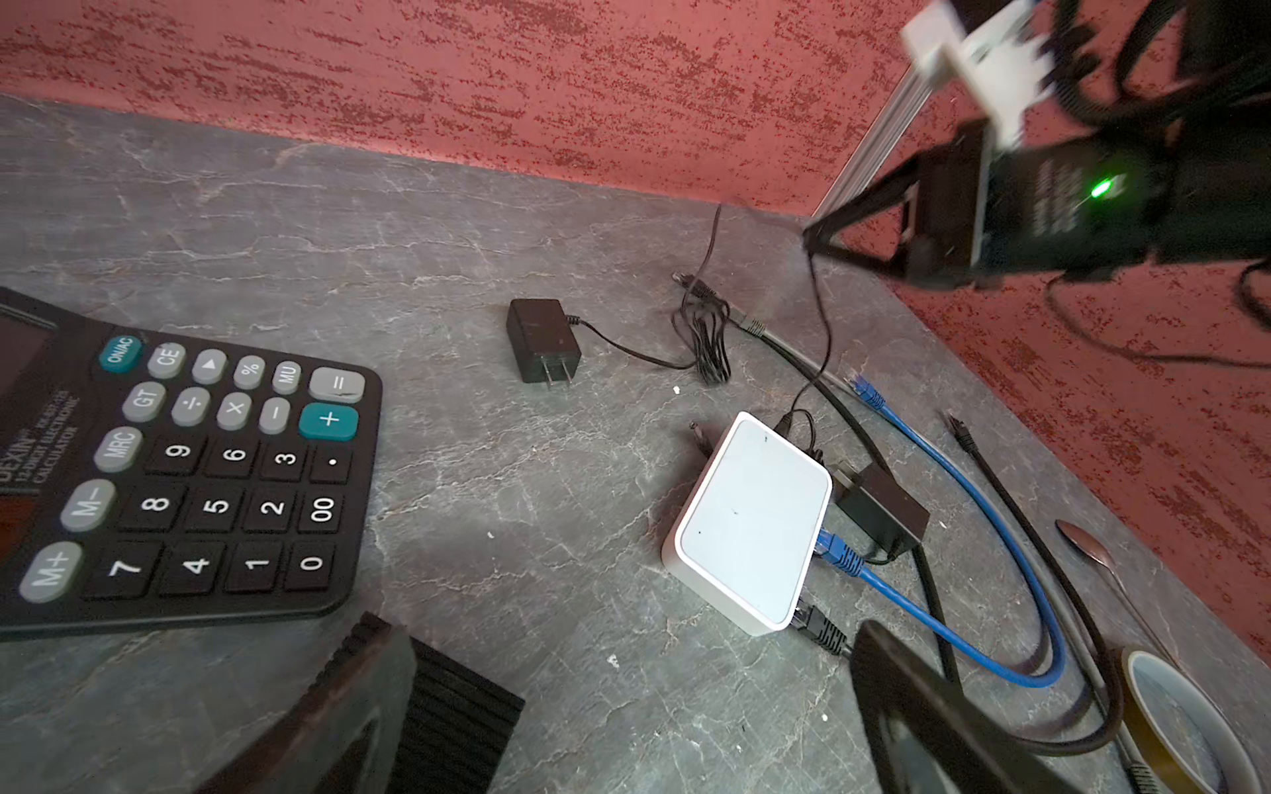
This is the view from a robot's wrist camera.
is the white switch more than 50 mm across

Yes

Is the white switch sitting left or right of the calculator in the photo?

Right

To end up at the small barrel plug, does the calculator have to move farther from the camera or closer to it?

Farther

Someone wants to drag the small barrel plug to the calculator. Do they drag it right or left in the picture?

Left

